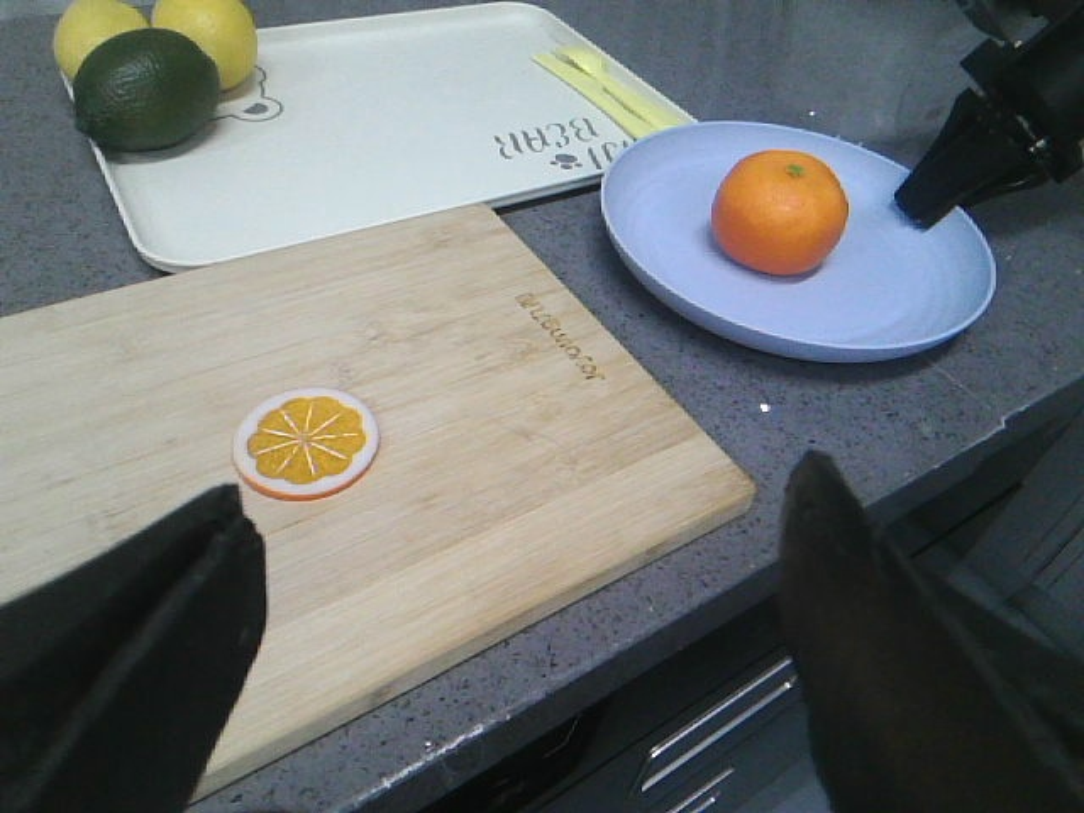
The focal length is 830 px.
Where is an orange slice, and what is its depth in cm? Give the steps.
Position in the image: (310, 439)
Endpoints: (234, 443), (376, 443)
Apparent size = 376 - 234 = 142 px
Real size ≈ 5.6 cm
Depth = focal length * real size / apparent size = 830 * 5.6 / 142 = 32.7 cm
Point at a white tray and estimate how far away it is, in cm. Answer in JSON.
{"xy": [390, 117], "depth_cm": 56.9}
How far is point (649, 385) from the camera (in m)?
0.386
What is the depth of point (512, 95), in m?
0.610
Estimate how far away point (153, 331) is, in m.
0.378
